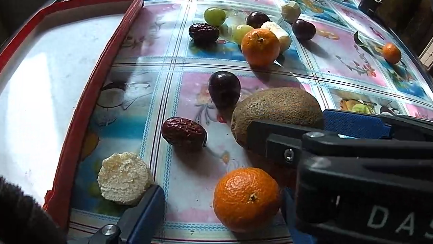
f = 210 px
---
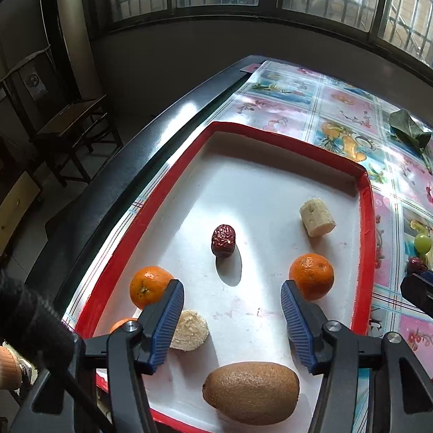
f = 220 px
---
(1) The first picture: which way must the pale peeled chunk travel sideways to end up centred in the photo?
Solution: Right
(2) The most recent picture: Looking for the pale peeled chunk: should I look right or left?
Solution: Right
